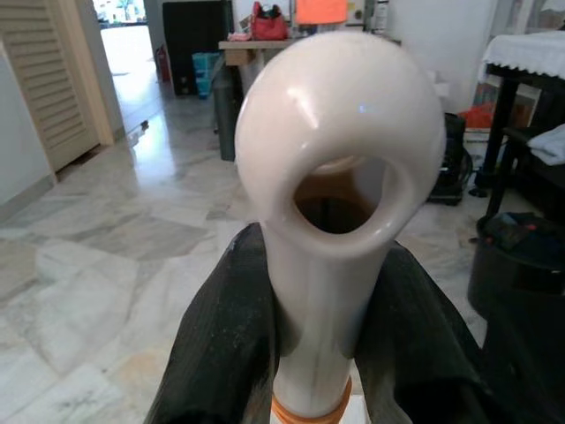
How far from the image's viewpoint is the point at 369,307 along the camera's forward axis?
77mm

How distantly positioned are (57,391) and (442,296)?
1.094 meters

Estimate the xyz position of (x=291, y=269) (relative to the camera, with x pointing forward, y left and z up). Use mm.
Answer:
(62, -1, -10)

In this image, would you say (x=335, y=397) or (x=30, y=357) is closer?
(x=335, y=397)

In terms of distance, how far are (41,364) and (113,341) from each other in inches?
6.92

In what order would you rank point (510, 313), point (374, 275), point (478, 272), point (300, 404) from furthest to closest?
1. point (478, 272)
2. point (510, 313)
3. point (300, 404)
4. point (374, 275)

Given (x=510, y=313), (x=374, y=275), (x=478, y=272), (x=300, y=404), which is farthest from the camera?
(x=478, y=272)

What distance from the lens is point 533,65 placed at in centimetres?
121.8

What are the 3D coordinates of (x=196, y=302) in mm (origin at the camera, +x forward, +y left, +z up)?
(73, 18, -19)

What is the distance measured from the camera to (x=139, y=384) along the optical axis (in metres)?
0.898

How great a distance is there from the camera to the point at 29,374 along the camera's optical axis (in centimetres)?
92.9

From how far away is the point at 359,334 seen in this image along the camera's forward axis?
8.0 centimetres

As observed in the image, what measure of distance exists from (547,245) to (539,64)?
2.136 feet

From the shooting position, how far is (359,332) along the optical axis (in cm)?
7.9

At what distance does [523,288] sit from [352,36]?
105.1cm

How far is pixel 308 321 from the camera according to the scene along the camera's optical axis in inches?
2.71

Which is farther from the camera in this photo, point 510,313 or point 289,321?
point 510,313

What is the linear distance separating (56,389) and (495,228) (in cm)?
123.1

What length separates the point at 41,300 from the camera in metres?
1.148

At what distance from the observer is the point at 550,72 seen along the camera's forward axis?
1.143 meters

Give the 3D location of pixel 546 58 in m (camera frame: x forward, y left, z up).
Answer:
(1.166, -0.846, 0.490)

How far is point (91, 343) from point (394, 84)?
3.803 ft

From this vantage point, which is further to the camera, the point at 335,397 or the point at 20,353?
the point at 20,353
